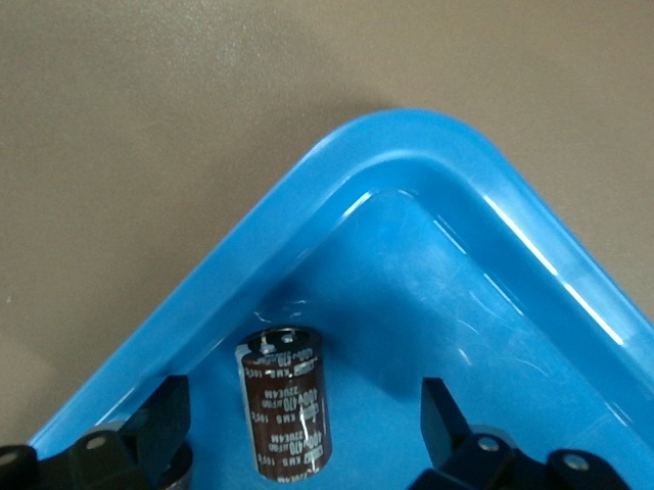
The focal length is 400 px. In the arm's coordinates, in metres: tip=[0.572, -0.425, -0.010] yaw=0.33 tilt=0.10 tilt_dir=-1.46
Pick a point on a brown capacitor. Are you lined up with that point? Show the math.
Brown capacitor: pixel (287, 403)
Where the gripper would land: (305, 398)
Gap right in the picture ≈ -0.003 m
Gap up in the picture ≈ 0.019 m
Picture right, in the arm's axes = (cos(yaw), sin(yaw)) = (cos(0.33), sin(0.33)) = (0.946, 0.324)
Picture up, in the arm's axes = (-sin(yaw), cos(yaw)) = (-0.324, 0.946)
Move = gap right × picture right + gap up × picture up = -0.003 × (0.946, 0.324) + 0.019 × (-0.324, 0.946) = (-0.009, 0.017) m
Goal = tip + move = (0.572, -0.425) + (-0.009, 0.017) = (0.563, -0.408) m
Length of the move = √((-0.009)² + 0.017²) = 0.019 m
Lined up (within 0.02 m)? 0.019 < 0.02, so yes
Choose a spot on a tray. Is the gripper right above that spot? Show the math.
Tray: pixel (410, 134)
Where the gripper would land: (305, 398)
Gap right in the picture ≈ 0.035 m
Gap up in the picture ≈ 0.102 m
Picture right, in the arm's axes = (cos(yaw), sin(yaw)) = (cos(0.33), sin(0.33)) = (0.946, 0.324)
Picture up, in the arm's axes = (-sin(yaw), cos(yaw)) = (-0.324, 0.946)
Move = gap right × picture right + gap up × picture up = 0.035 × (0.946, 0.324) + 0.102 × (-0.324, 0.946) = (0.000, 0.108) m
Goal = tip + move = (0.572, -0.425) + (0.000, 0.108) = (0.572, -0.317) m
Length of the move = √(0.000² + 0.108²) = 0.108 m
Lined up (within 0.02 m)? 0.108 ≥ 0.02, so no
